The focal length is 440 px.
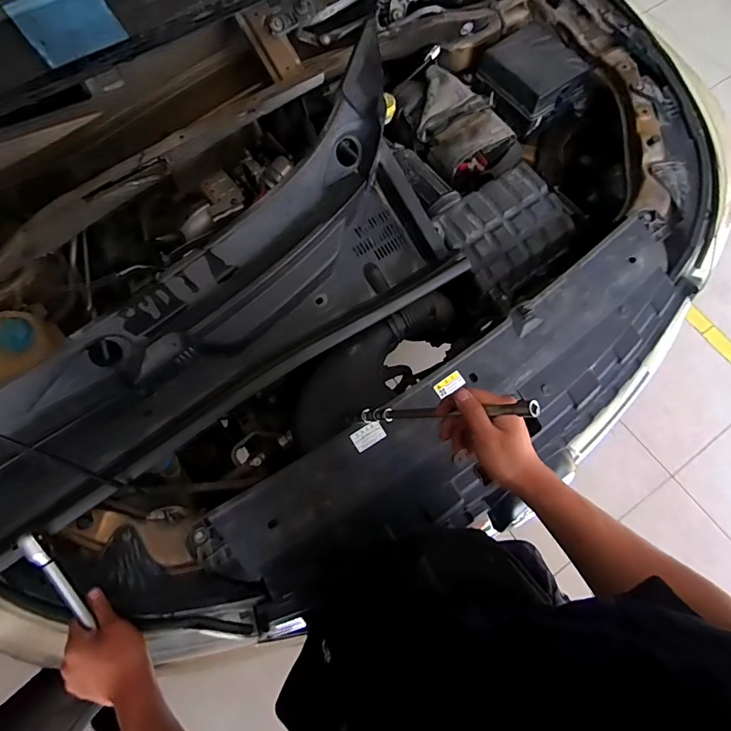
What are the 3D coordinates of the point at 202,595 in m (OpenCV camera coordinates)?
(-0.234, 0.331, 0.638)

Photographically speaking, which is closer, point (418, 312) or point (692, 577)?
point (692, 577)

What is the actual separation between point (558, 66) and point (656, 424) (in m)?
1.253

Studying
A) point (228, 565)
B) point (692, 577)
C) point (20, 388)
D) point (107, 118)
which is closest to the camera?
point (692, 577)

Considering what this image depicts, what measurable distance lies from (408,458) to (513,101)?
2.736 ft

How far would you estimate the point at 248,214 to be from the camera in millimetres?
613

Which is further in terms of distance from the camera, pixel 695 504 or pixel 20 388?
pixel 695 504

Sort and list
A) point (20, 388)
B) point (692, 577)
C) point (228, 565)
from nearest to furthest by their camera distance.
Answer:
point (692, 577), point (20, 388), point (228, 565)

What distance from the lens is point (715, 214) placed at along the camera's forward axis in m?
0.824

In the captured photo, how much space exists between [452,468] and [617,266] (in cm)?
47.2

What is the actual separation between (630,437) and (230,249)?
5.231 feet

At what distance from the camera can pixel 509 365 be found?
29.24 inches

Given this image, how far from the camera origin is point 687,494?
1.567 m

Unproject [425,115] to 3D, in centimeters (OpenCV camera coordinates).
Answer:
(12.8, -53.7, 95.4)

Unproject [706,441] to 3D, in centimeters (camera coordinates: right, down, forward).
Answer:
(121.6, 27.2, 158.7)

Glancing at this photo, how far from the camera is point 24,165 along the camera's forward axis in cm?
91.7

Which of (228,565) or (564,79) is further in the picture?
(564,79)

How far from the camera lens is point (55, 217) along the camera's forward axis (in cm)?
79.6

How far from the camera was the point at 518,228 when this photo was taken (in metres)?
0.889

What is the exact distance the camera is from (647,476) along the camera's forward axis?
159.9 cm

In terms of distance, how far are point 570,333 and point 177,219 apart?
0.939 metres

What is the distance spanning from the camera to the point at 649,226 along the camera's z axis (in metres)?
0.842

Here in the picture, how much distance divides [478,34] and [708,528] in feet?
5.563
